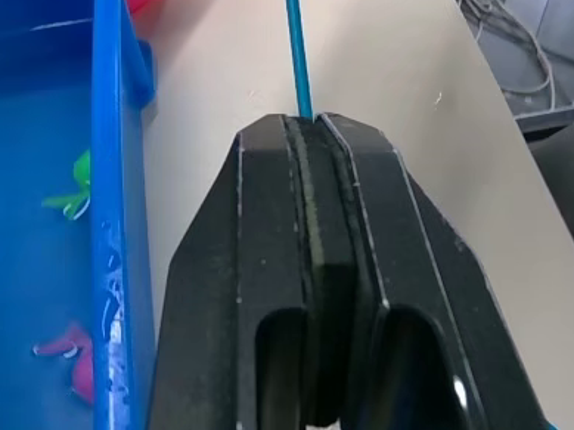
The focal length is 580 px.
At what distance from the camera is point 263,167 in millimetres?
69

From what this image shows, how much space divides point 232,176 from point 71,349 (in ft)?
0.590

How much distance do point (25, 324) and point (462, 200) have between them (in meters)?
0.197

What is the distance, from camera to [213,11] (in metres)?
0.339

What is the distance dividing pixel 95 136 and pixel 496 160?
7.54 inches

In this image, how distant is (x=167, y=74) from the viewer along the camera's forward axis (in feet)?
1.015

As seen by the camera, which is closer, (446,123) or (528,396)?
(528,396)

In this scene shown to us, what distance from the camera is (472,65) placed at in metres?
0.316

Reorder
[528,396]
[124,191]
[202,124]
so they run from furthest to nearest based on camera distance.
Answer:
1. [202,124]
2. [124,191]
3. [528,396]

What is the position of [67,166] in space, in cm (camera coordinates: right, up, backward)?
(-10.2, 2.3, -26.4)

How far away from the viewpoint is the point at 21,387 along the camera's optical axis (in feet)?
0.706

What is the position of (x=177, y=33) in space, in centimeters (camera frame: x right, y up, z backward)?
(-6.4, 10.5, -32.7)

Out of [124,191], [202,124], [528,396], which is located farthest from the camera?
[202,124]

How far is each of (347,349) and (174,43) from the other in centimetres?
28.9

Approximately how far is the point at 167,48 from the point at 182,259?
282 mm

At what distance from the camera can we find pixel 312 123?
0.083 meters

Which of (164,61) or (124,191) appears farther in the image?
(164,61)

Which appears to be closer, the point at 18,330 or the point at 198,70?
the point at 18,330

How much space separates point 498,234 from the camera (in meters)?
0.266

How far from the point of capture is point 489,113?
30.0cm

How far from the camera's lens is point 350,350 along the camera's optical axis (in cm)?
6.6

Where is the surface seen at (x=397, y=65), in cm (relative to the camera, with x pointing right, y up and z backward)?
(6.1, 8.3, -31.9)

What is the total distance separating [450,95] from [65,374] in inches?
8.95
